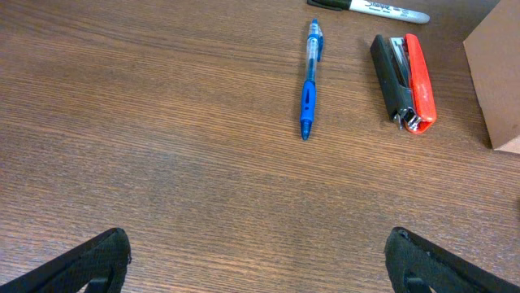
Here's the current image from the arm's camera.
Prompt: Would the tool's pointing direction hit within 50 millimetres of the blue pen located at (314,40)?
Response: No.

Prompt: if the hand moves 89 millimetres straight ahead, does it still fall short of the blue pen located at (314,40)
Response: Yes.

